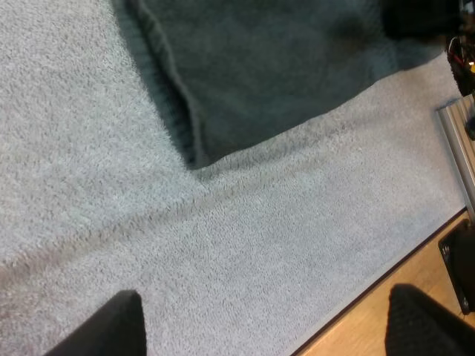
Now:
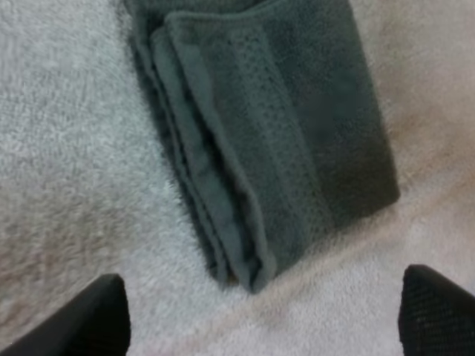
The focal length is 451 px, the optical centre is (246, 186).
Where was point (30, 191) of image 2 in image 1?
[60, 94]
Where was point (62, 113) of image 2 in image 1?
[78, 45]
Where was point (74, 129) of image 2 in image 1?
[87, 56]
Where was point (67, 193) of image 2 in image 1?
[85, 97]
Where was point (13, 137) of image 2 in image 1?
[47, 58]
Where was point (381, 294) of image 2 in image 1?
[328, 196]
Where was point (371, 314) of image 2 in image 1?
[321, 210]
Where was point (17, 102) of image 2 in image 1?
[48, 36]
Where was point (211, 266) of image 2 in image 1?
[191, 159]
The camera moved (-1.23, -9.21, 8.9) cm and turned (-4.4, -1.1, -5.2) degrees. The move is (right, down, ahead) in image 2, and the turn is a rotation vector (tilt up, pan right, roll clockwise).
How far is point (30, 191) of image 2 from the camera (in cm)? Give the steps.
In image 1: (60, 94)
Lens distortion: small
With the camera's turn undone = (60, 94) rotated by (4.4, 1.1, 5.2) degrees = (77, 42)
Shift in y = 42 − 191 = -149 px
Pixels from centre = 42 − 186 = -144 px
Depth = (focal length × move down − pixels from centre × move ahead) ÷ shift = (451 × (-9.21) − (-144) × 8.9) ÷ (-149) = (-4153.71 − (-1281.6)) ÷ (-149) = -2872.11 ÷ (-149) = 19.3 cm
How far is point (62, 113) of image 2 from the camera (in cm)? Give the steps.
In image 1: (78, 45)
Lens distortion: small
With the camera's turn undone = (78, 45) rotated by (4.4, 1.1, 5.2) degrees = (98, -8)
Shift in y = -8 − 113 = -121 px
Pixels from centre = -8 − 186 = -194 px
Depth = (focal length × move down − pixels from centre × move ahead) ÷ shift = (451 × (-9.21) − (-194) × 8.9) ÷ (-121) = (-4153.71 − (-1726.6)) ÷ (-121) = -2427.11 ÷ (-121) = 20.1 cm
